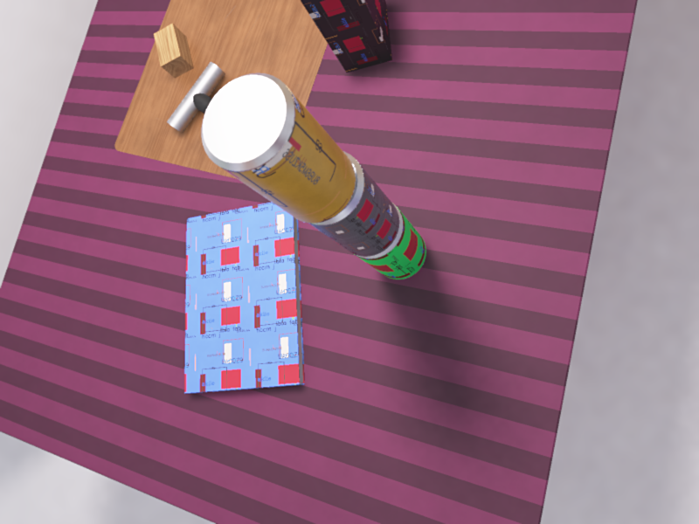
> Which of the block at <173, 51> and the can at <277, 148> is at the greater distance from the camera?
The block.
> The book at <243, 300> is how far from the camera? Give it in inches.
28.1 in.
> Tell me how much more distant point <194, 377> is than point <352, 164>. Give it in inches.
10.8 in.
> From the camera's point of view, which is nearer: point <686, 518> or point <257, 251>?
Point <257, 251>.
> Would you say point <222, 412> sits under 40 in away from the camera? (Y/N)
Y.
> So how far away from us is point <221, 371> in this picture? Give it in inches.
27.7 in.
